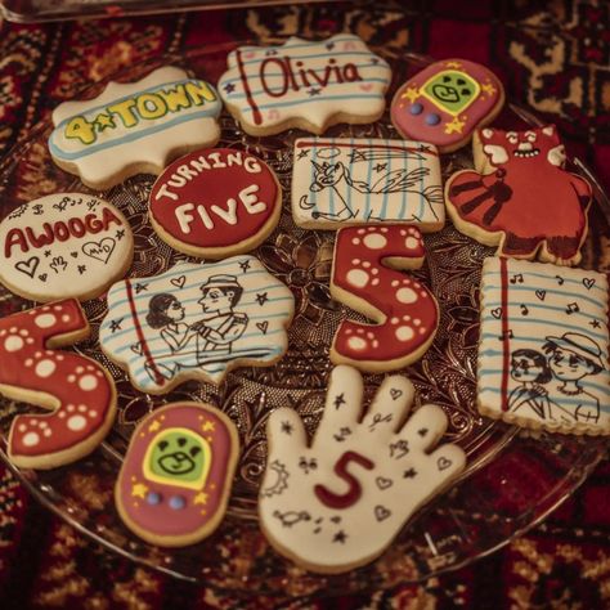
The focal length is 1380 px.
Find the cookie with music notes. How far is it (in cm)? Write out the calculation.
Location: (305, 85)
Edges: (219, 92), (390, 77)
Apparent span = √((390 − 219)² + (92 − 77)²) = 172 px
Actual span ≈ 9.2 cm
Depth = focal length × actual span ÷ apparent span = 1380 × 9.2 ÷ 172 = 73.8 cm
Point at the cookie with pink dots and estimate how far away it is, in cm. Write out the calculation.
Location: (381, 297)
Edges: (376, 227), (386, 369)
Apparent span = √((386 − 376)² + (369 − 227)²) = 142 px
Actual span ≈ 6.9 cm
Depth = focal length × actual span ÷ apparent span = 1380 × 6.9 ÷ 142 = 67.1 cm
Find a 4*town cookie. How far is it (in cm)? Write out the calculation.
Location: (134, 126)
Edges: (50, 153), (219, 99)
Apparent span = √((219 − 50)² + (153 − 99)²) = 177 px
Actual span ≈ 9.3 cm
Depth = focal length × actual span ÷ apparent span = 1380 × 9.3 ÷ 177 = 72.5 cm
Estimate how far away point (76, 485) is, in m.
0.64
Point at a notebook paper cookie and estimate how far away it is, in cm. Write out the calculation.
Location: (197, 323)
Edges: (99, 341), (292, 303)
Apparent span = √((292 − 99)² + (341 − 303)²) = 197 px
Actual span ≈ 9.4 cm
Depth = focal length × actual span ÷ apparent span = 1380 × 9.4 ÷ 197 = 65.8 cm
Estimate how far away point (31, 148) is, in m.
0.73
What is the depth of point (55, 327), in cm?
65.9
